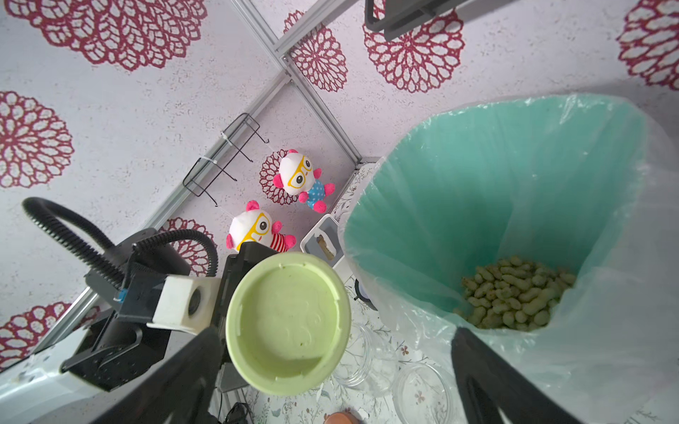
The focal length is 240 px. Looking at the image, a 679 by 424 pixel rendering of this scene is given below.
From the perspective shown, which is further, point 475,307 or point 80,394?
point 475,307

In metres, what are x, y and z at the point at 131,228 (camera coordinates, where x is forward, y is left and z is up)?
(0.578, 0.501, -0.048)

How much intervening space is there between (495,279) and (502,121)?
0.214 meters

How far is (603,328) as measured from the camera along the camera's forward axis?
118 millimetres

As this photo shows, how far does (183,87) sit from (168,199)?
0.266 metres

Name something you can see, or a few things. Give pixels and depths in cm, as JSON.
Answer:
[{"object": "lid", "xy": [288, 322], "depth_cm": 14.7}]

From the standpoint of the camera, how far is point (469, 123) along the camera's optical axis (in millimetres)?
274

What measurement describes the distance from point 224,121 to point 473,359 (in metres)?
0.733

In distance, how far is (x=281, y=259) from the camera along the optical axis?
5.93 inches

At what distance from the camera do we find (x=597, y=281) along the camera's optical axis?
123 mm

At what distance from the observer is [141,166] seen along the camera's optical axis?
572mm

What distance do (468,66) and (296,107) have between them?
0.502 metres

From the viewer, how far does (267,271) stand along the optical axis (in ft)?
0.488

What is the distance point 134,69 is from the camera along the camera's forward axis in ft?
1.766

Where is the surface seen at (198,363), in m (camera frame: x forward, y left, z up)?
(0.081, 0.047, -0.050)

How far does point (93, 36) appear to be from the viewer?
1.618 ft

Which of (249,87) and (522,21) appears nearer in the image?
(522,21)

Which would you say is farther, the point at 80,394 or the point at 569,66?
the point at 569,66
